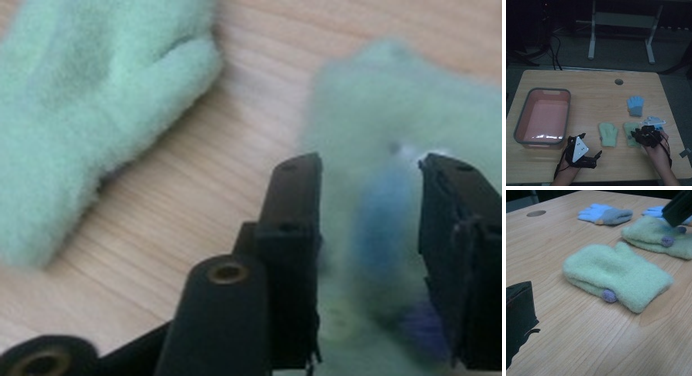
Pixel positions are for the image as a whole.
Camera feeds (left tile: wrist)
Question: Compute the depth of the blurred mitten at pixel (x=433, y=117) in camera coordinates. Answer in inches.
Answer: Approximately 4.4 inches.

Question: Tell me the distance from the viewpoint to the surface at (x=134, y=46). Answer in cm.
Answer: Roughly 15.8 centimeters.

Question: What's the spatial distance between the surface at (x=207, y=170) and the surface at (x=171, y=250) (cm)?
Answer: Approximately 2.8 centimeters.

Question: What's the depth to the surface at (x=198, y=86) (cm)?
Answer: 15.5 centimeters from the camera.

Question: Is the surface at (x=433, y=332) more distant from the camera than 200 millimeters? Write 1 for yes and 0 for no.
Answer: 0

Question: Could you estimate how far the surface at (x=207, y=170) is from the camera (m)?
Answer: 0.162 meters.

